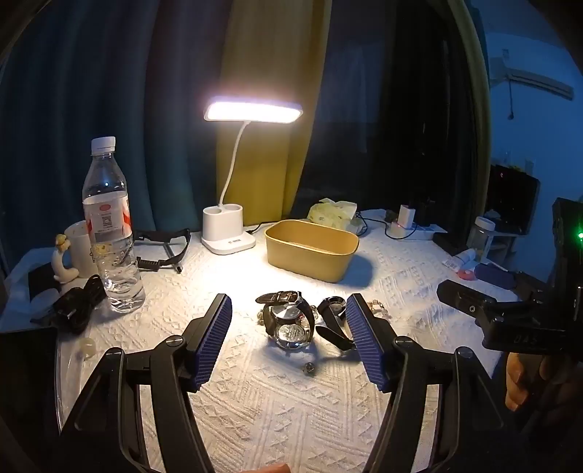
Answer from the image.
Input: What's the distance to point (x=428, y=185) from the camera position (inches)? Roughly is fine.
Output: Somewhere near 39 inches.
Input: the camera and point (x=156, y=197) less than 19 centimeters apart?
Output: nope
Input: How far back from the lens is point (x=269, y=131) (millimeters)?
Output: Estimated at 462 millimeters.
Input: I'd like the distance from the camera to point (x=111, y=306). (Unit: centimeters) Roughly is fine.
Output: About 23 centimeters from the camera.
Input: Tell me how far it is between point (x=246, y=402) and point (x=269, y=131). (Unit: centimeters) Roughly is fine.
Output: The distance is about 49 centimeters.
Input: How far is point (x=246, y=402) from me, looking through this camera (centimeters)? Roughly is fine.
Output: That's 16 centimeters.
